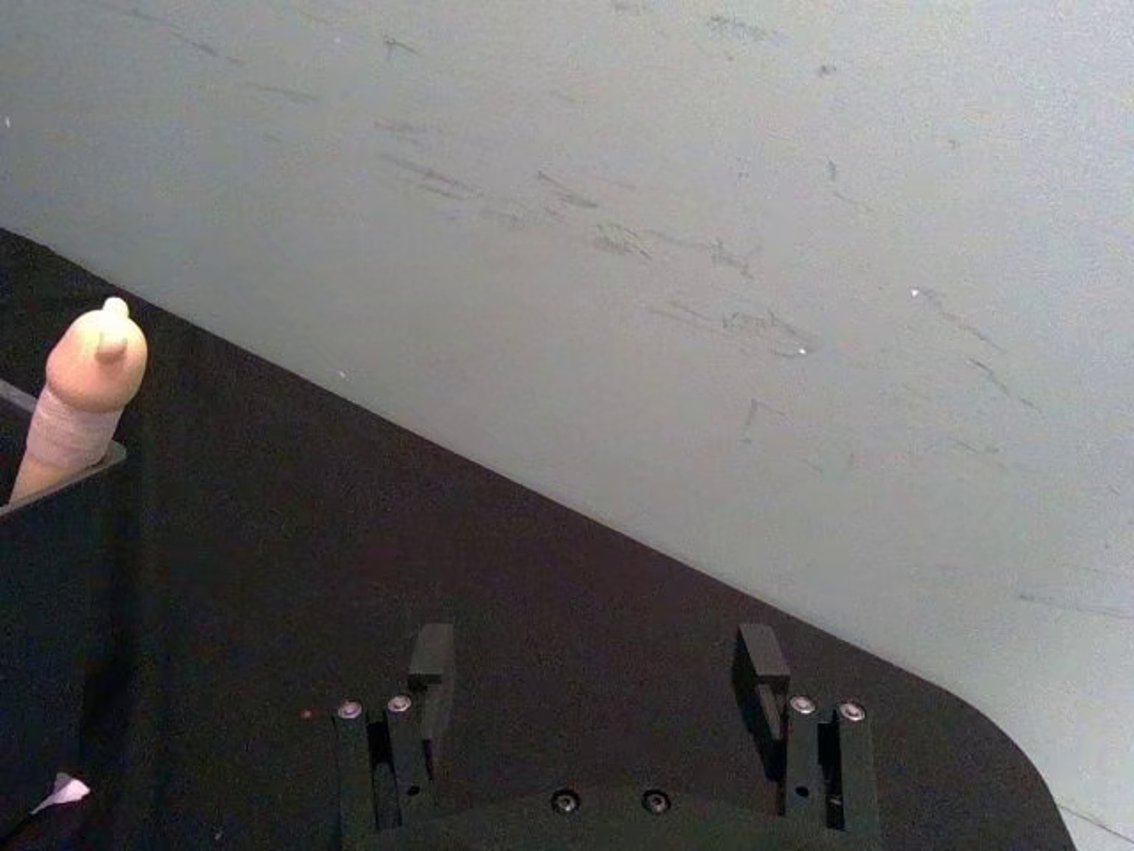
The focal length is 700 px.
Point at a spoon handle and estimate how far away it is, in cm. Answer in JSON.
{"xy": [89, 380], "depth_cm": 14.2}
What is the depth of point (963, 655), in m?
0.424
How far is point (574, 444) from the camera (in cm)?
44.5
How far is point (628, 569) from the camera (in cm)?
41.1
